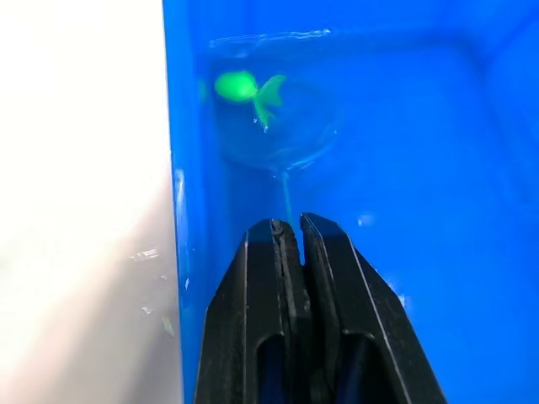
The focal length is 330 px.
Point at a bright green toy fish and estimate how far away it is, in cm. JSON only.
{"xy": [238, 87], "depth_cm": 17.7}
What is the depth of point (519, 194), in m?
0.17
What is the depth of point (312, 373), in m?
0.06
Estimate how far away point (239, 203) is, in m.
0.17
